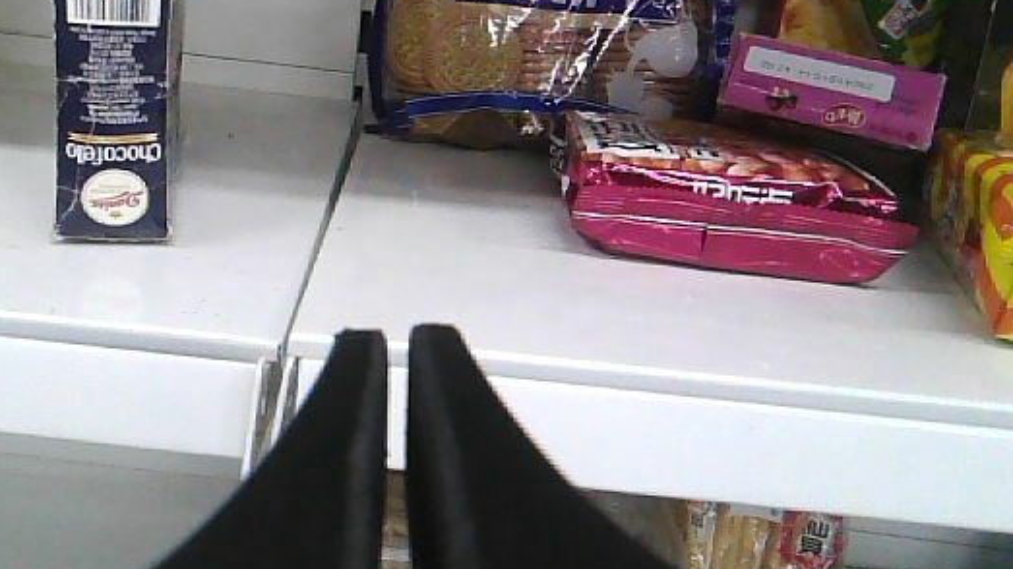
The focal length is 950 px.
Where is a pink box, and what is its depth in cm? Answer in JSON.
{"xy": [878, 101], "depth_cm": 40.6}
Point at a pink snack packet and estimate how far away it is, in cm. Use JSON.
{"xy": [678, 190], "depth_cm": 35.9}
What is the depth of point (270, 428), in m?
0.29
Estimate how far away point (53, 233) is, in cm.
36.4
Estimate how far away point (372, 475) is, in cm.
8.6
